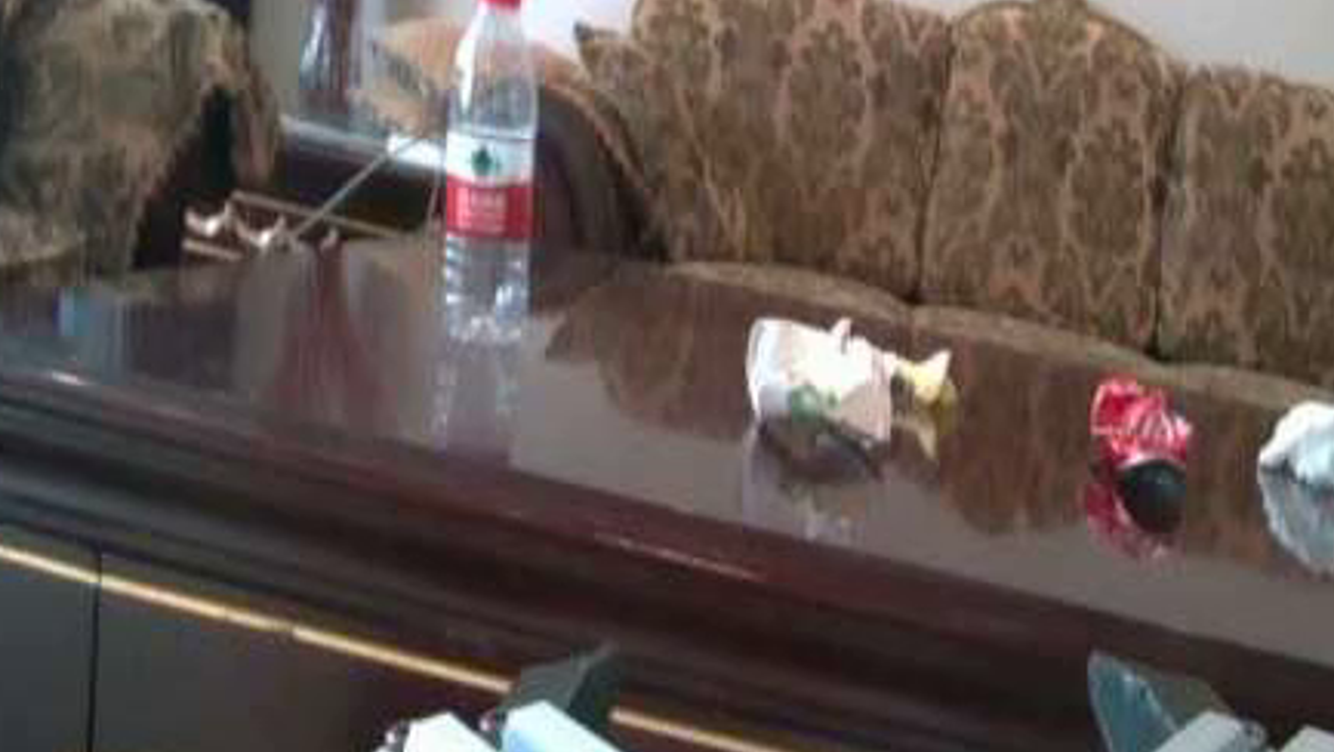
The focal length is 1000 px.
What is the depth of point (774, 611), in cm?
52.3
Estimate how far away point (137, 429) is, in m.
0.54
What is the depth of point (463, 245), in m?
0.74
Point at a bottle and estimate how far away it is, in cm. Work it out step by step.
Pixel: (494, 106)
Endpoints: (448, 152), (531, 155)
Size in the image = sqrt((531 - 448)^2 + (155 - 152)^2) = 83 px
Actual size: about 6.0 cm
Distance = focal length * actual size / size in the image = 1000 * 6.0 / 83 = 72.3 cm
